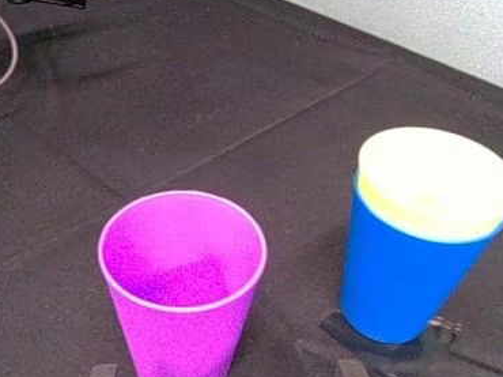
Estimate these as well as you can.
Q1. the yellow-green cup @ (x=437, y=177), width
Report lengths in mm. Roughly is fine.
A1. It's about 57 mm across.

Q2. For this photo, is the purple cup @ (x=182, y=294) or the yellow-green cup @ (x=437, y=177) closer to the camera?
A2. Looks like the yellow-green cup.

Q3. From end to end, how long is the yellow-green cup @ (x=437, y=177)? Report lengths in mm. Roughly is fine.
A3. About 102 mm, I think.

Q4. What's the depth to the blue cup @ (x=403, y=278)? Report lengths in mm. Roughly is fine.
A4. The depth is 231 mm.

